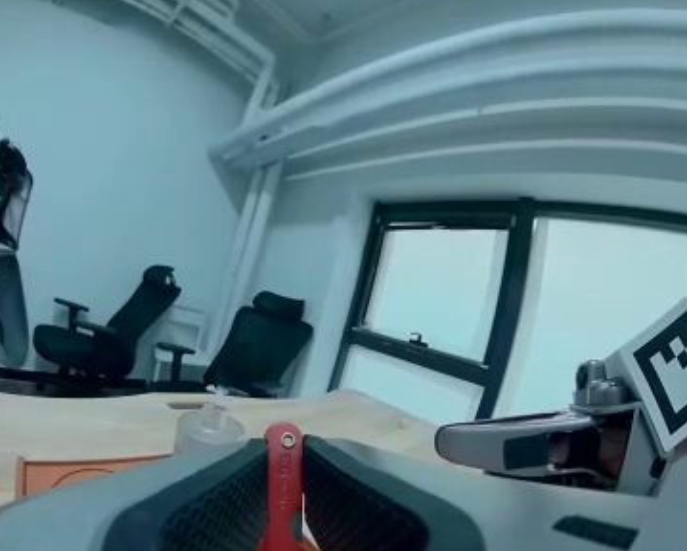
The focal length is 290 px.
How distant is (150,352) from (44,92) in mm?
1934

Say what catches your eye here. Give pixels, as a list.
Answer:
- slim red utility knife [280, 498]
- backpack [2, 198]

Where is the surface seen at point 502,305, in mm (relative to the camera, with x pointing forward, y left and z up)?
(1375, -771, -133)

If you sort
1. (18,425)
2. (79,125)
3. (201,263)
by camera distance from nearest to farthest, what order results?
(18,425)
(79,125)
(201,263)

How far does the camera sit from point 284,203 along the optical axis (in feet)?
7.071

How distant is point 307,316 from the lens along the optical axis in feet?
5.744

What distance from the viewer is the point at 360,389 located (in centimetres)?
175.4

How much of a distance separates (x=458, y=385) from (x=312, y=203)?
1.424m

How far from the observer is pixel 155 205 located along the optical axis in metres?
1.735

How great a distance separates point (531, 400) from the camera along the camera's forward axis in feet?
4.104

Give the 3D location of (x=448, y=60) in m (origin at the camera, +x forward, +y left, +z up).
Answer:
(0.983, -0.431, 0.808)

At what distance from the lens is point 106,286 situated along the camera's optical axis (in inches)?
58.53

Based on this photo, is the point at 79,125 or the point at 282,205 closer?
the point at 79,125

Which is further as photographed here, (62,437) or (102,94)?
(102,94)

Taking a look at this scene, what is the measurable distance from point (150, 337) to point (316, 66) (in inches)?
101.81

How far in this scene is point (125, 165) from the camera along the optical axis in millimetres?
1533

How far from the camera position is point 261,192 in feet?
6.490

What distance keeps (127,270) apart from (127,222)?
0.332 m
